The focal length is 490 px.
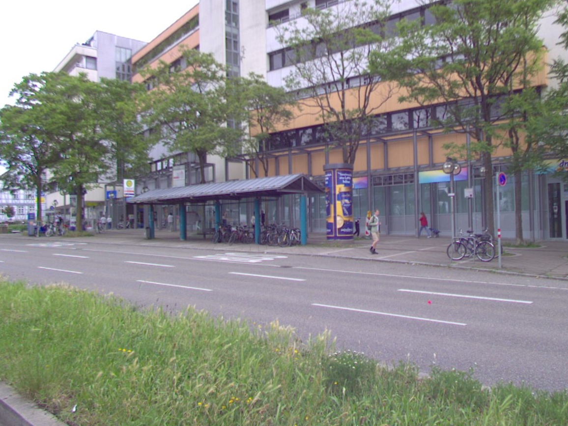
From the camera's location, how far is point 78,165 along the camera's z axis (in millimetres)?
40107

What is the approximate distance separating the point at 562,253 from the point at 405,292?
12345 millimetres

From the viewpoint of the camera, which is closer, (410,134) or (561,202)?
(561,202)

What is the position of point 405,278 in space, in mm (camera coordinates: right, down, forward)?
(3529, 1853, 13890)

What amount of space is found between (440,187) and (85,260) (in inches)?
819

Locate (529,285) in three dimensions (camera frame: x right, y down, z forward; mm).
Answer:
(6379, 1832, 12133)

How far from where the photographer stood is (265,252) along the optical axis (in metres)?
23.7

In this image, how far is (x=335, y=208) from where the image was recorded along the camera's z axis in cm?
2501

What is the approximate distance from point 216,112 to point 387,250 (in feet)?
56.7

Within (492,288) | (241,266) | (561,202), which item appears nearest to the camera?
(492,288)

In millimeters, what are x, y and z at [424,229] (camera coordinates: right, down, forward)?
(8684, 994, 29374)

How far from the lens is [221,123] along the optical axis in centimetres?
3629

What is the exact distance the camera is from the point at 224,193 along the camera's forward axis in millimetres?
27196

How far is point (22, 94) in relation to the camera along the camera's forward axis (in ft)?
133

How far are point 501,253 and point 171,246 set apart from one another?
18.4m

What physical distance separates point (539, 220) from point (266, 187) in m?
15.5

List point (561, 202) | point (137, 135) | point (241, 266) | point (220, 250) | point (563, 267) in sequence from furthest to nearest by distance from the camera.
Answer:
point (137, 135) → point (561, 202) → point (220, 250) → point (241, 266) → point (563, 267)

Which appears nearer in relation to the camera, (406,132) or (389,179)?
(406,132)

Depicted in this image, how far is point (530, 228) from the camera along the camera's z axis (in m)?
24.4

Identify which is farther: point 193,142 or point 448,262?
point 193,142

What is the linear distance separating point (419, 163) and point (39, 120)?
2722 cm

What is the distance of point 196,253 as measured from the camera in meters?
25.5

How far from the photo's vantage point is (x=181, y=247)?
28233 millimetres
